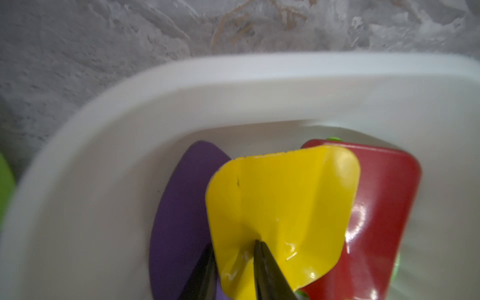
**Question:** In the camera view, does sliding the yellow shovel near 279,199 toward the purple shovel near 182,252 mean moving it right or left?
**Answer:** Left.

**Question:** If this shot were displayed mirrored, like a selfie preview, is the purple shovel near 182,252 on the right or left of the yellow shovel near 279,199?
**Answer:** Right.

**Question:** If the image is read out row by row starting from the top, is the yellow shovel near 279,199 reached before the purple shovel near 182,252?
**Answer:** Yes.

